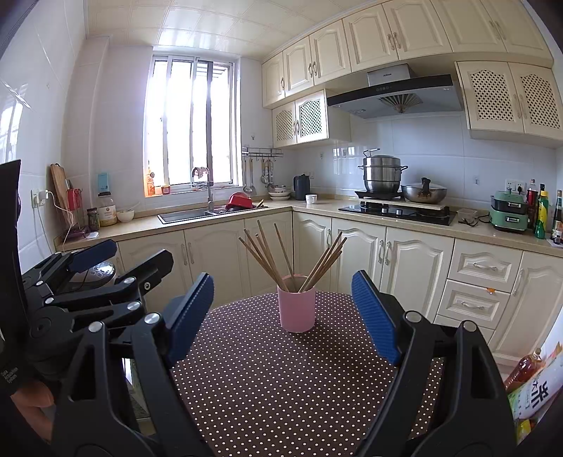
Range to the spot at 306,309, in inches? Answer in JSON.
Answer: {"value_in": 16.3}
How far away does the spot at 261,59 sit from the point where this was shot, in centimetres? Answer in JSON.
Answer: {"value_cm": 191.0}
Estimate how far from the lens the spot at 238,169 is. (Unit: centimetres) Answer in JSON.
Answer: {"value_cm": 199.2}
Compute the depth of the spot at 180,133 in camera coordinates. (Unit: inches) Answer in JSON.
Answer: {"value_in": 65.2}
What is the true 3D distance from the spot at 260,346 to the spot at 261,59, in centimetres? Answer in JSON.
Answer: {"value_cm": 252.9}
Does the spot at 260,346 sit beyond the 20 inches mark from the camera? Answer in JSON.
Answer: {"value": false}
